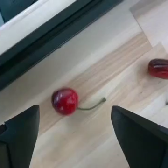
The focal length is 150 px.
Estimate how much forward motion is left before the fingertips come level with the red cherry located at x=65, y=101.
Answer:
Around 0.7 in to go.
